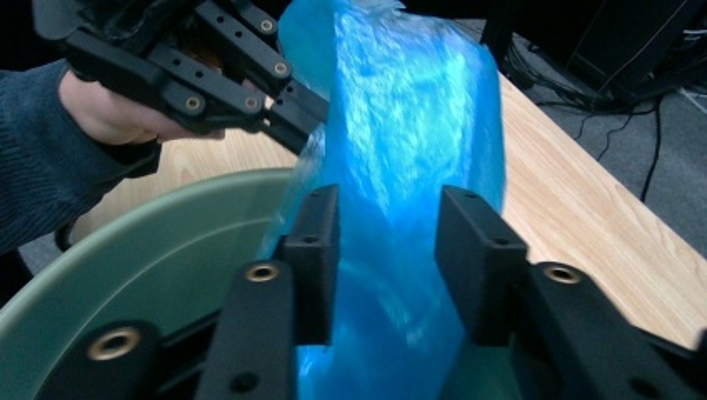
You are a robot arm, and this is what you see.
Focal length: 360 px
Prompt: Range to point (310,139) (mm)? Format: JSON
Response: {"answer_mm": 151}

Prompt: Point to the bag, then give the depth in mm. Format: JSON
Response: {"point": [407, 107], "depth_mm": 135}

